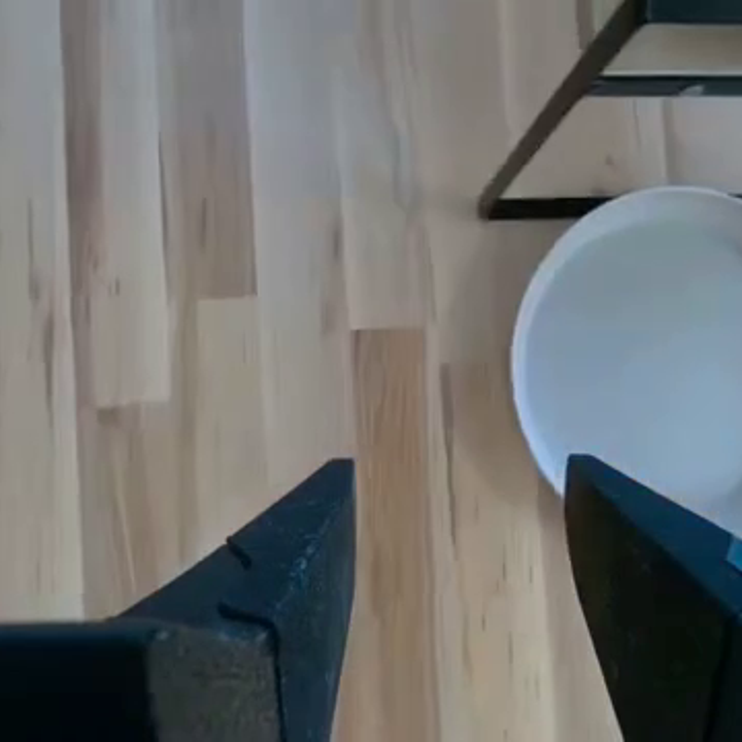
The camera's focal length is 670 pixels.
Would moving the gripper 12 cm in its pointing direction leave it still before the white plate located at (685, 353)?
yes

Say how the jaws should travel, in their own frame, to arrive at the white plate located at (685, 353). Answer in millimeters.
140 mm right, 61 mm down, 244 mm forward

